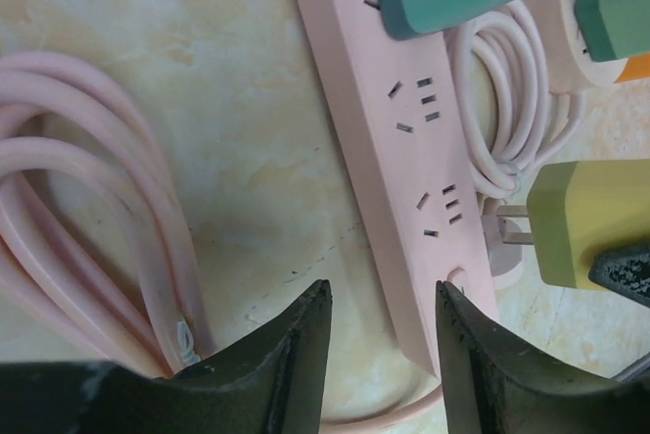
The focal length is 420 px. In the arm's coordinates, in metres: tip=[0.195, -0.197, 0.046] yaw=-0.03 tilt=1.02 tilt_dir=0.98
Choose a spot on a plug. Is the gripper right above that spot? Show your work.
Plug: pixel (608, 205)
Going straight down, the gripper lands at: (327, 277)
Offset right in the image ≈ 0.035 m
Offset up in the image ≈ 0.030 m
Image right, in the arm's axes = (cos(yaw), sin(yaw)) = (cos(-0.03), sin(-0.03)) = (1.000, -0.030)
Image up, in the arm's axes = (-sin(yaw), cos(yaw)) = (0.030, 1.000)
Move = offset right × image right + offset up × image up = 0.035 × (1.000, -0.030) + 0.030 × (0.030, 1.000) = (0.036, 0.029) m
New position = tip + move = (0.195, -0.197) + (0.036, 0.029) = (0.231, -0.168) m
Length of the move = √(0.036² + 0.029²) = 0.046 m
Lined up (within 0.02 m)? 0.046 ≥ 0.02, so no
